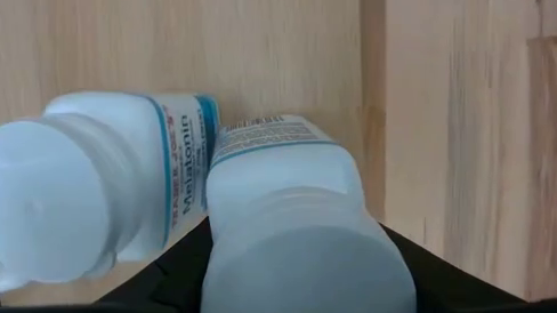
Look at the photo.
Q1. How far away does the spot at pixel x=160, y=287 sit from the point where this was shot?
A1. 6.3 centimetres

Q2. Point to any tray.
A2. I can't see the tray here.

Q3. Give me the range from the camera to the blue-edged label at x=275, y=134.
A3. 10.6 centimetres

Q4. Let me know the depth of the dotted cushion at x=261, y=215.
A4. I can't see the dotted cushion here.

